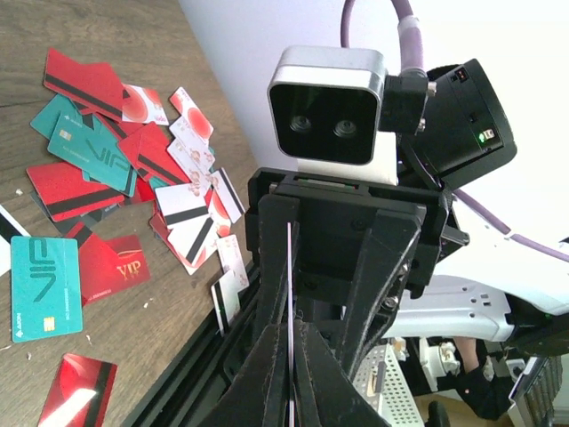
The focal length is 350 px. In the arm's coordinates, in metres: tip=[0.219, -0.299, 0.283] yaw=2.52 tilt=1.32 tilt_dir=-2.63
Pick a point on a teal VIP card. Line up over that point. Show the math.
Teal VIP card: at (46, 285)
Going straight down, the gripper lands: left of the picture
Offset right in the picture ≈ 0.041 m
Offset up in the picture ≈ 0.103 m
Picture right, in the arm's axes = (cos(yaw), sin(yaw)) = (cos(2.52), sin(2.52)) = (-0.813, 0.582)
Picture up, in the arm's axes = (-sin(yaw), cos(yaw)) = (-0.582, -0.813)
Move = offset right × picture right + offset up × picture up = 0.041 × (-0.813, 0.582) + 0.103 × (-0.582, -0.813) = (-0.093, -0.060) m
Target = tip + move = (0.219, -0.299) + (-0.093, -0.060) = (0.126, -0.359) m
Length of the move = √((-0.093)² + (-0.060)²) = 0.111 m
Lined up to begin with (within 0.02 m)? 0.111 ≥ 0.02, so no
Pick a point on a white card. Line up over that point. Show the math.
White card: at (180, 205)
Going straight down, the gripper lands: left of the picture
Offset right in the picture ≈ 0.153 m
Offset up in the picture ≈ 0.264 m
Picture right, in the arm's axes = (cos(yaw), sin(yaw)) = (cos(2.52), sin(2.52)) = (-0.813, 0.582)
Picture up, in the arm's axes = (-sin(yaw), cos(yaw)) = (-0.582, -0.813)
Move = offset right × picture right + offset up × picture up = 0.153 × (-0.813, 0.582) + 0.264 × (-0.582, -0.813) = (-0.278, -0.126) m
Target = tip + move = (0.219, -0.299) + (-0.278, -0.126) = (-0.059, -0.425) m
Length of the move = √((-0.278)² + (-0.126)²) = 0.305 m
Lined up to begin with (within 0.02 m)? 0.305 ≥ 0.02, so no
